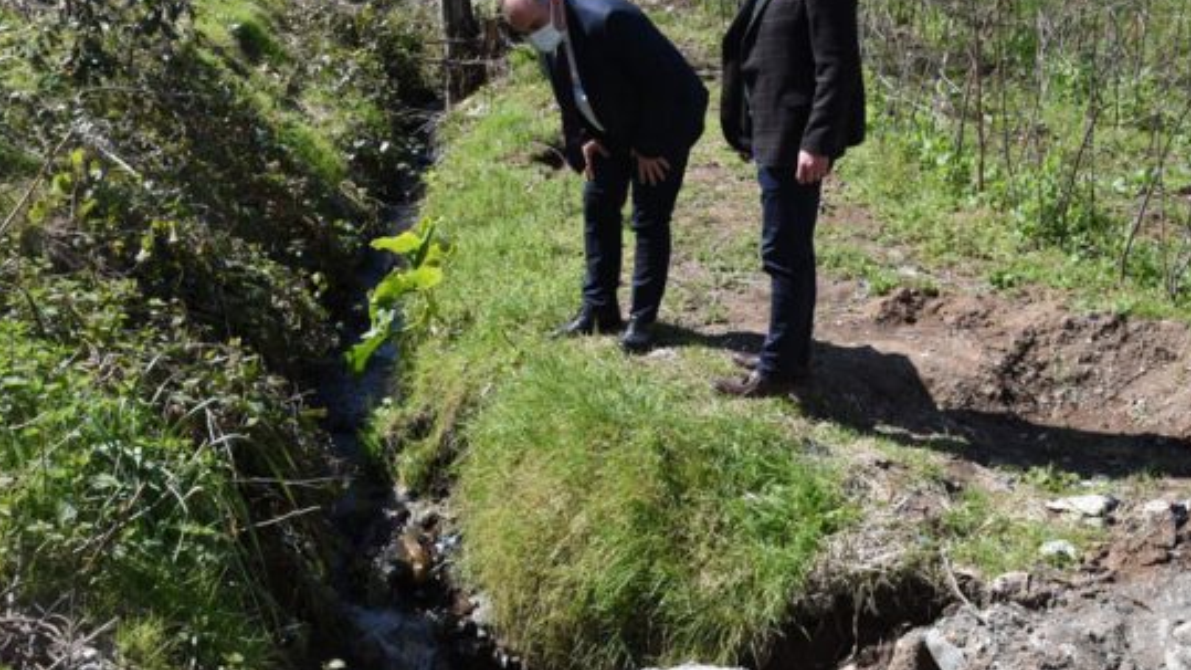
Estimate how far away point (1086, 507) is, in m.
4.238
